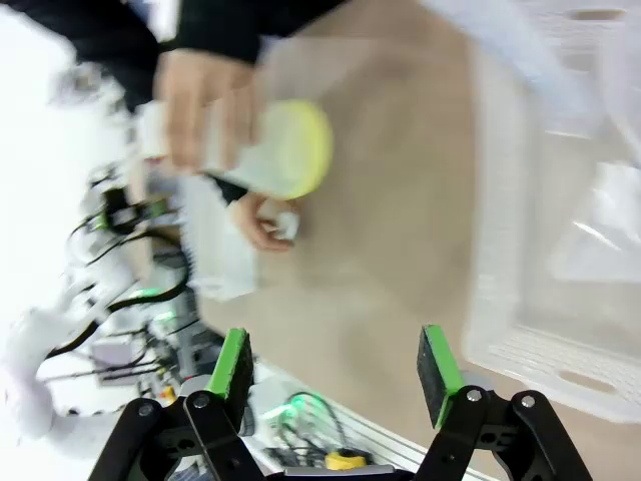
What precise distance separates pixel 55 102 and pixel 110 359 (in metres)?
3.03

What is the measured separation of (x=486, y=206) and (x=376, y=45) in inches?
9.94

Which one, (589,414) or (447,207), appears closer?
(589,414)

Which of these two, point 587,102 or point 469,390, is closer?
point 469,390

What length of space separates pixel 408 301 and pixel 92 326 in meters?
0.66

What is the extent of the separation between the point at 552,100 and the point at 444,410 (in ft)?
0.97

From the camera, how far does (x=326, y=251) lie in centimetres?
52.5

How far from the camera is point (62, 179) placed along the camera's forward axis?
3.18 m

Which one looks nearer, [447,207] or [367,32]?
[447,207]

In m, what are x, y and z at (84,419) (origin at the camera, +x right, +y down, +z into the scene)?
(-0.536, 0.386, 0.623)

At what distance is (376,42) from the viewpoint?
41.0 cm

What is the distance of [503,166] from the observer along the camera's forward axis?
1.015 feet

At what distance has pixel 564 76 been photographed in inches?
9.70

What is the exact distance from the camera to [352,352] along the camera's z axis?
50.0cm

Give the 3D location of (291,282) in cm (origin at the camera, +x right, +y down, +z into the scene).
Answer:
(-5.1, 5.6, 60.0)

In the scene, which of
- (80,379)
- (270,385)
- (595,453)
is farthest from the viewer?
(80,379)

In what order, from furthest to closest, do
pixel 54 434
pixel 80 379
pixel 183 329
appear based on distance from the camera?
pixel 80 379
pixel 183 329
pixel 54 434

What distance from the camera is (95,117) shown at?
3428mm

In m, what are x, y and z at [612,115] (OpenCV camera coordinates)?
(0.245, -0.112, 0.219)

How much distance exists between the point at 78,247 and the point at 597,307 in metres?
0.80

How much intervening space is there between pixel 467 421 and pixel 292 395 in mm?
857

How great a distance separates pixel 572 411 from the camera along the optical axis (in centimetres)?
25.8

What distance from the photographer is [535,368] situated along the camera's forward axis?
0.24 metres
